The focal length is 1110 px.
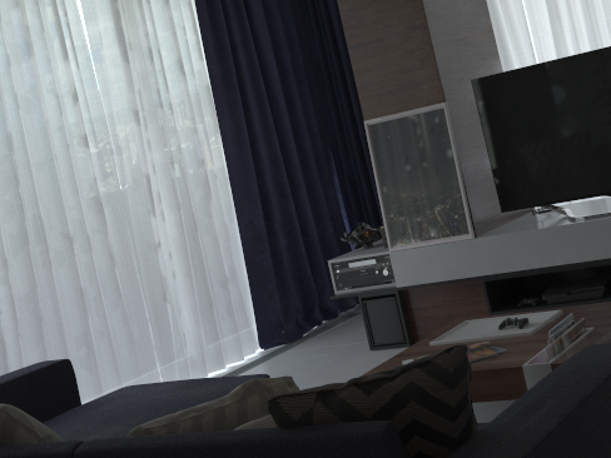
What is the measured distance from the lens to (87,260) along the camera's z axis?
18.9 feet

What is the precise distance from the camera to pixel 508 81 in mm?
5516

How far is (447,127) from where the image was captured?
5.58 meters

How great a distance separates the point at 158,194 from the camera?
623cm

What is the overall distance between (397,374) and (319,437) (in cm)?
20

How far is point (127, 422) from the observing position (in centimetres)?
412

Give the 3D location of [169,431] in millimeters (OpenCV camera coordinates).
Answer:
(-298, 440, 2549)

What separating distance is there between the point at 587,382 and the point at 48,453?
3.99ft

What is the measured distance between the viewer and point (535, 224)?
558cm

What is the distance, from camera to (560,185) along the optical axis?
216 inches

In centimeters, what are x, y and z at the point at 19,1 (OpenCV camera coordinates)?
(-144, -114, 554)

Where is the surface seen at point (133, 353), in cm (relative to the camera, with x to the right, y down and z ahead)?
(-89, 63, 592)

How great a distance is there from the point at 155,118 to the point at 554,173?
7.45ft

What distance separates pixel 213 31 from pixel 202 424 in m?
4.60

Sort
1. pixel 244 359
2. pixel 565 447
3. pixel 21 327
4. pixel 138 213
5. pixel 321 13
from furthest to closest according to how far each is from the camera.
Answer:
pixel 321 13 > pixel 244 359 > pixel 138 213 > pixel 21 327 > pixel 565 447

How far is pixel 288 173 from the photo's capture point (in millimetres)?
7260

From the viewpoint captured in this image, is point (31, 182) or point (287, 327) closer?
point (31, 182)

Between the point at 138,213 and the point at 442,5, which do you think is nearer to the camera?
the point at 442,5

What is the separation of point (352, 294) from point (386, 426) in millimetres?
3919

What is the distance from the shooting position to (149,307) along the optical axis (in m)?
6.10

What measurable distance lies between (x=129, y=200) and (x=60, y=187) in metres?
0.52

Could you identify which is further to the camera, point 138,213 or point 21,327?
point 138,213

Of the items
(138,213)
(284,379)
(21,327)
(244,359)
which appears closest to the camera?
(284,379)
